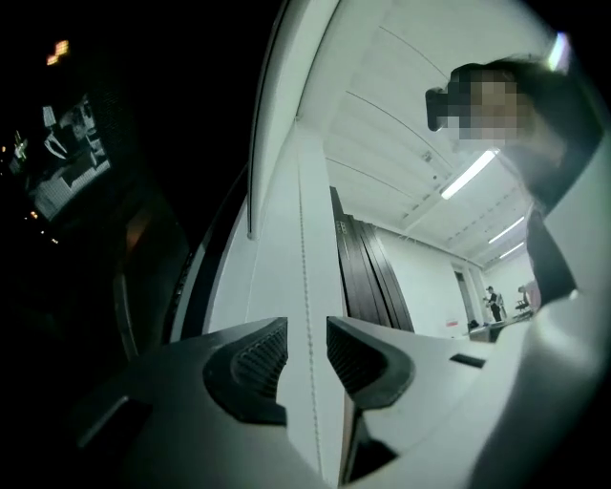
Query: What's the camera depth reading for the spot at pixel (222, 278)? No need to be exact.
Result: It's 24 cm away.
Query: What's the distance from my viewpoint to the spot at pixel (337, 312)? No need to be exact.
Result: Around 28 cm.
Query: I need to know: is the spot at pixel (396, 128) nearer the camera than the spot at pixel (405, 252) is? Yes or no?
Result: yes
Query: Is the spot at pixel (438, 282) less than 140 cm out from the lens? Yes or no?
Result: no
